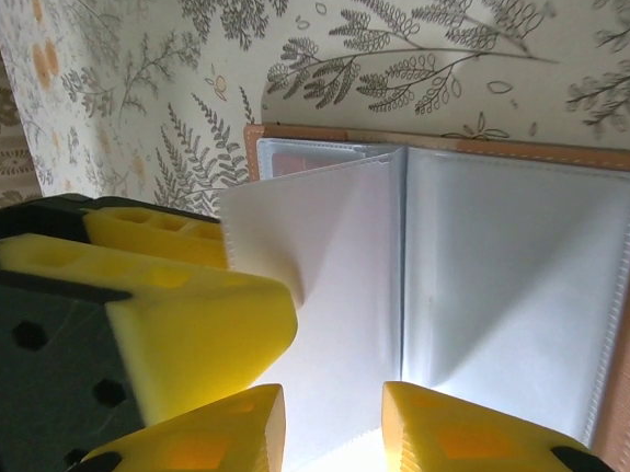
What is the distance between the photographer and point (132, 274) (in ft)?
0.302

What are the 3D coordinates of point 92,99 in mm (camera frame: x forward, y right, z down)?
(328, -169, -104)

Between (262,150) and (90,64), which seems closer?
(262,150)

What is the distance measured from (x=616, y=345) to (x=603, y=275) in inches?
0.79

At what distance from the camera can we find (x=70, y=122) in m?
0.381

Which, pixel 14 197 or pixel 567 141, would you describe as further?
pixel 14 197

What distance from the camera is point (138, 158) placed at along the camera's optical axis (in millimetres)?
296

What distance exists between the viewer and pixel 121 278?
89 mm

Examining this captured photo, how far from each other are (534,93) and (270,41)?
0.106 m

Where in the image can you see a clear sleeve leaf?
(315, 307)

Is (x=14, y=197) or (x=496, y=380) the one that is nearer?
(x=496, y=380)

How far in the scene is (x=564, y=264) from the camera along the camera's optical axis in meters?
0.108

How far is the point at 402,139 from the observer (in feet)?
0.451

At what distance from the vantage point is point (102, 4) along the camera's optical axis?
0.271 meters

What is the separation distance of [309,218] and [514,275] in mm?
59

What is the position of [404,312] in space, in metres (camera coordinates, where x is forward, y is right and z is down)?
(0.147, 0.031, 0.027)

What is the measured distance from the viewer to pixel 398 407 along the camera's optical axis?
76mm

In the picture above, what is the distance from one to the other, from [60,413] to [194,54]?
177 millimetres
